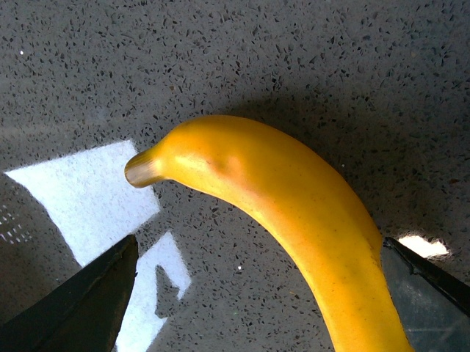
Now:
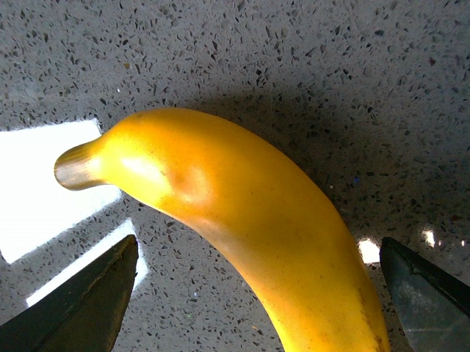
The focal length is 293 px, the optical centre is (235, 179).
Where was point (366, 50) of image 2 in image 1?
[357, 52]
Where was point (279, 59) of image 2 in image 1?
[289, 68]
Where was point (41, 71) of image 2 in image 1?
[108, 100]
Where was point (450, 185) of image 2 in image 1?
[444, 154]
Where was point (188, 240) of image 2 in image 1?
[230, 221]
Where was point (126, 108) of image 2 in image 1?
[173, 120]
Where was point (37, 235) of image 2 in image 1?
[110, 229]
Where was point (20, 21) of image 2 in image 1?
[92, 65]
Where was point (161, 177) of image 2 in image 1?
[208, 165]
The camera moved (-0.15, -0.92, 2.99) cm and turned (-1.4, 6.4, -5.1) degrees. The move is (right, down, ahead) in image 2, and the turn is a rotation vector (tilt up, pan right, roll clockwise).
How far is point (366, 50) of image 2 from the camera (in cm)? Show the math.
Same point in image 1: (357, 52)
Lens distortion: small
With the camera's turn undone = (357, 52) rotated by (1.4, -6.4, 5.1) degrees = (332, 58)
Parallax in x = 332 − 366 = -34 px
Pixels from centre = 332 − 235 = 97 px
Depth = (focal length × move right − pixels from centre × move ahead) ÷ parallax = (293 × (-0.15) − 97 × 2.99) ÷ (-34) = (-43.95 − 290.03) ÷ (-34) = -333.98 ÷ (-34) = 9.8 cm
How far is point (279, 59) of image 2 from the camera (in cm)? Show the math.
Same point in image 1: (289, 68)
Lens distortion: small
With the camera's turn undone = (289, 68) rotated by (1.4, -6.4, 5.1) degrees = (266, 65)
Parallax in x = 266 − 279 = -13 px
Pixels from centre = 266 − 235 = 31 px
Depth = (focal length × move right − pixels from centre × move ahead) ÷ parallax = (293 × (-0.15) − 31 × 2.99) ÷ (-13) = (-43.95 − 92.69) ÷ (-13) = -136.64 ÷ (-13) = 10.5 cm
